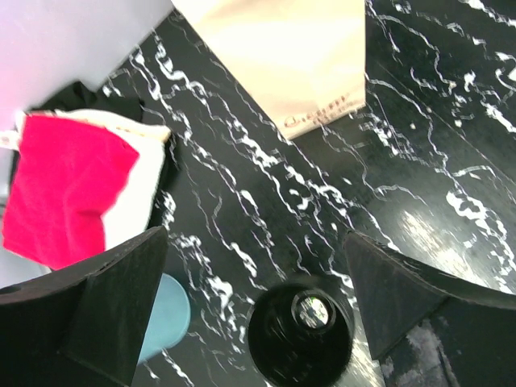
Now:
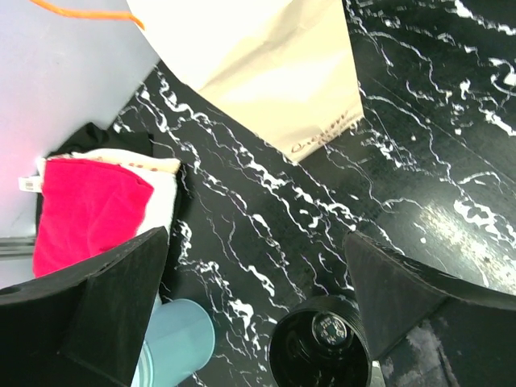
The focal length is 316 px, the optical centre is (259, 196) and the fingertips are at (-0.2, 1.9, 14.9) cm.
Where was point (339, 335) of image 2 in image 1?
[320, 319]
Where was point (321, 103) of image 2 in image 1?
[325, 73]
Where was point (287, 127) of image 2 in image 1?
[283, 96]
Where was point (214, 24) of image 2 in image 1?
out of view
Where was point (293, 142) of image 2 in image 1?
[287, 114]
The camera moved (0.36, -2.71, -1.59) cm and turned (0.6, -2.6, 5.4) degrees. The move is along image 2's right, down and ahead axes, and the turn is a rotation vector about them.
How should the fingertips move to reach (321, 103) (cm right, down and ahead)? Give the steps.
Same point in image 1: (325, 73)
Lens distortion: small
Without the rotation = (325, 73) rotated by (-0.6, 2.6, -5.4) degrees = (328, 69)
Parallax in y = 69 - 103 = -34 px
Pixels from centre = 69 - 196 = -127 px
Depth = (focal length * move down - pixels from centre * move ahead) / parallax = (316 * (-2.71) - (-127) * (-1.59)) / (-34) = (-856.36 - 201.93) / (-34) = -1058.29 / (-34) = 31.1 cm
Right of the camera = (x - centre x) * depth / focal length = (321 - 259) * 31.1 / 316 = 6.1 cm
Down from the camera = (y - centre y) * depth / focal length = (103 - 196) * 31.1 / 316 = -9.2 cm
From the fingertips = (right, down, depth) - fingertips = (6.1, -9.2, 31.1) - (-0.2, 1.9, 14.9) = (6.3, -11.1, 16.2) cm
Between the fingers? no
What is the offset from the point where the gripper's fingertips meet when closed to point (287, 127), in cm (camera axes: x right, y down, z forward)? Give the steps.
Same point in image 1: (283, 96)
Lens distortion: small
Without the rotation = (283, 96) rotated by (-0.6, 2.6, -5.4) degrees = (288, 97)
Parallax in y = 97 - 127 = -30 px
Pixels from centre = 97 - 196 = -99 px
Depth = (focal length * move down - pixels from centre * move ahead) / parallax = (316 * (-2.71) - (-99) * (-1.59)) / (-30) = (-856.36 - 157.41) / (-30) = -1013.77 / (-30) = 33.8 cm
Right of the camera = (x - centre x) * depth / focal length = (287 - 259) * 33.8 / 316 = 3.0 cm
Down from the camera = (y - centre y) * depth / focal length = (127 - 196) * 33.8 / 316 = -7.4 cm
From the fingertips = (right, down, depth) - fingertips = (3.0, -7.4, 33.8) - (-0.2, 1.9, 14.9) = (3.2, -9.3, 18.9) cm
Between the fingers? no
